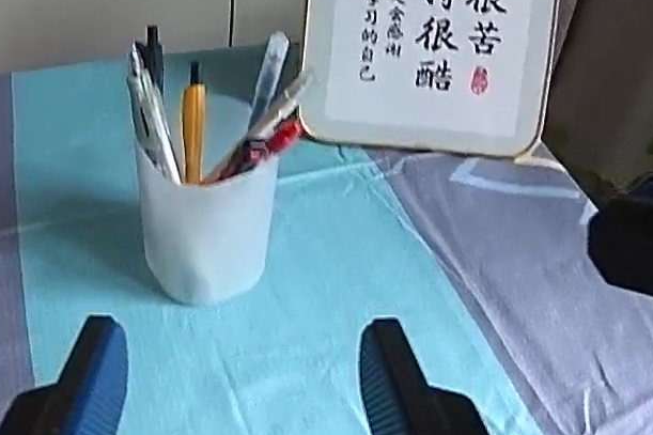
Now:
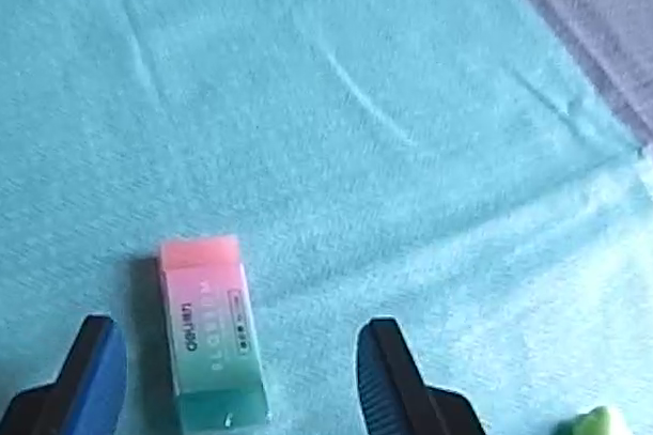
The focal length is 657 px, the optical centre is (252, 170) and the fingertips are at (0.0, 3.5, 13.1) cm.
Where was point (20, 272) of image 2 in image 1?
out of view
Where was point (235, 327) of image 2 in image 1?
out of view
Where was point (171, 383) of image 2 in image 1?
out of view
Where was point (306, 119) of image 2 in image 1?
out of view
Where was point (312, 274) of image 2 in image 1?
out of view
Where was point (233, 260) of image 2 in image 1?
out of view
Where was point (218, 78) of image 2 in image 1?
[284, 420]
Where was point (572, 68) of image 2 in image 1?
[512, 395]
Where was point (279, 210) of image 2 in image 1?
out of view
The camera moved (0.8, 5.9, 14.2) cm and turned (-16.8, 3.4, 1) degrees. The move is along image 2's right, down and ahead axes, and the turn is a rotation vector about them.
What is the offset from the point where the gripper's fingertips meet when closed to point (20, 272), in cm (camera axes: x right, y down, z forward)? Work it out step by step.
In image 1: out of view, so can't triangulate
Estimated depth ~ 15.9 cm
Right of the camera ~ -5.9 cm
Down from the camera ~ 2.6 cm
Offset = (right, down, depth) - fingertips = (-5.9, 2.6, 15.9) - (0.0, 3.5, 13.1) = (-5.9, -0.9, 2.8) cm
Would closing now pinch that exact spot? no
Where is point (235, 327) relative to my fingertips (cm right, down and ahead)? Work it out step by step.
In image 1: out of view, so can't triangulate
Estimated depth ~ 14.6 cm
Right of the camera = (x - centre x) * depth / focal length = (235 - 252) * 14.6 / 657 = -0.4 cm
Down from the camera = (y - centre y) * depth / focal length = (327 - 170) * 14.6 / 657 = 3.5 cm
Offset = (right, down, depth) - fingertips = (-0.4, 3.5, 14.6) - (0.0, 3.5, 13.1) = (-0.4, 0.0, 1.5) cm
Would closing now pinch that exact spot? maybe
